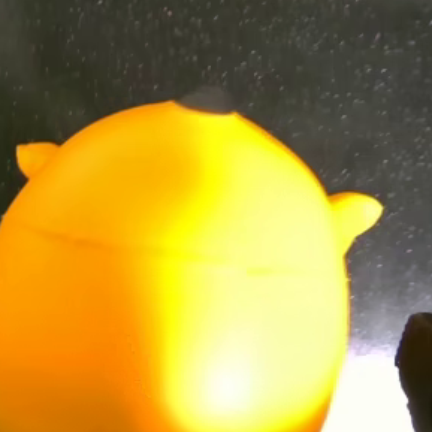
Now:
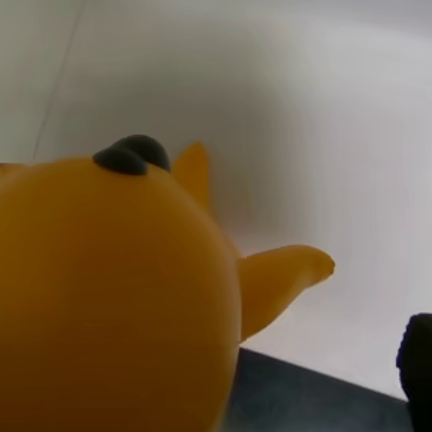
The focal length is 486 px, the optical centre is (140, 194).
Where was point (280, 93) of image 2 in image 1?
out of view
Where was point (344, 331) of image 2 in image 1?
out of view
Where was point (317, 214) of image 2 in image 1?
out of view
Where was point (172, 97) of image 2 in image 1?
out of view
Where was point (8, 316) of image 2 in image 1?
moved
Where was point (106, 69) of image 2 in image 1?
out of view
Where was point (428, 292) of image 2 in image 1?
out of view
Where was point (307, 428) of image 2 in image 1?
out of view
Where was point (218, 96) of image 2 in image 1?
out of view
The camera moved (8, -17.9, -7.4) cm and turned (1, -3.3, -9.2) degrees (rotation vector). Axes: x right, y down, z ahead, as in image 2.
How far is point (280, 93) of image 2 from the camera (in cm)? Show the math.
Match in image 1: out of view, so can't triangulate
Estimated depth ≈ 19.3 cm
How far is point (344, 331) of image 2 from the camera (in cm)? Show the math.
Match in image 1: out of view, so can't triangulate
Estimated depth ≈ 17.7 cm
